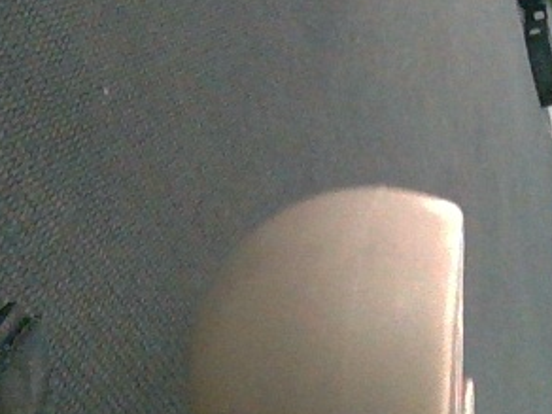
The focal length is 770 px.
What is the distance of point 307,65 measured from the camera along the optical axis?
0.976 feet

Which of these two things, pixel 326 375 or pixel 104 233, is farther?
pixel 104 233

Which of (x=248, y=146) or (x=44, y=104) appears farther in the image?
(x=248, y=146)

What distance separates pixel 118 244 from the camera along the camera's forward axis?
172 mm

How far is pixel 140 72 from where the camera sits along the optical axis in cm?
18.8

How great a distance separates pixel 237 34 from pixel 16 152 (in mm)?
114

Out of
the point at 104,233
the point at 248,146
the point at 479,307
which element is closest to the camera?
the point at 104,233

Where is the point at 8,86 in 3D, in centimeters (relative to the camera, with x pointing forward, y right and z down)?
(14.6, -5.2, -2.4)

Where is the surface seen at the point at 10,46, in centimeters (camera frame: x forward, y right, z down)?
(14.7, -5.2, -3.2)

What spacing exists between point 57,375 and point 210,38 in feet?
0.38

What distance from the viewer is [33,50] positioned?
0.503ft

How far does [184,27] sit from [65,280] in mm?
89

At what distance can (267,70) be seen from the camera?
0.26 meters

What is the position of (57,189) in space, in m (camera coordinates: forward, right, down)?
(0.156, -0.045, -0.004)

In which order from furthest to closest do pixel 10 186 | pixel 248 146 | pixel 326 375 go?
pixel 248 146 > pixel 10 186 > pixel 326 375

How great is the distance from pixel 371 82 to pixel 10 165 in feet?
0.84

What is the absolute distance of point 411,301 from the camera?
3.50 inches

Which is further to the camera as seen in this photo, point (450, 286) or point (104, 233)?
point (104, 233)

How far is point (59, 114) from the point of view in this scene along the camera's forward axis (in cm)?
15.9

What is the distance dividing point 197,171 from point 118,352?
60 mm

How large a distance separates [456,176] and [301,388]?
0.46 meters

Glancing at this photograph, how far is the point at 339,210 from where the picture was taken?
103mm

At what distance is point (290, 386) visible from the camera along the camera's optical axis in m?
0.09
